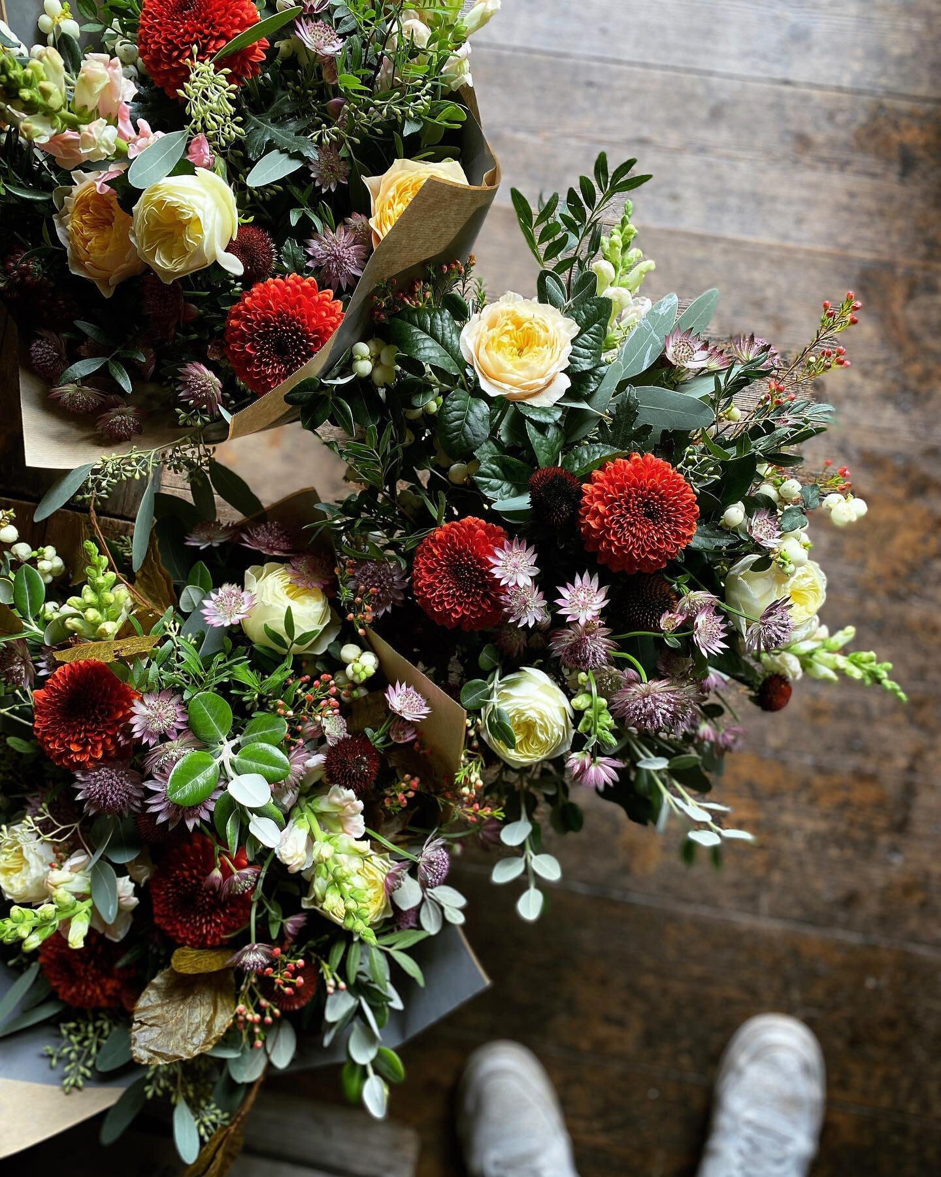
<question>In three-dimensional space, how far apart are the red dahlia at (638,513) and the wrapped bouquet at (592,520)?</question>
<answer>27 mm.</answer>
<question>Estimate depth: the brown kraft paper wrap at (392,257).</question>
<answer>678 mm.</answer>
<question>Need depth of the red dahlia at (638,513) from the camera.</question>
<answer>666 mm.</answer>
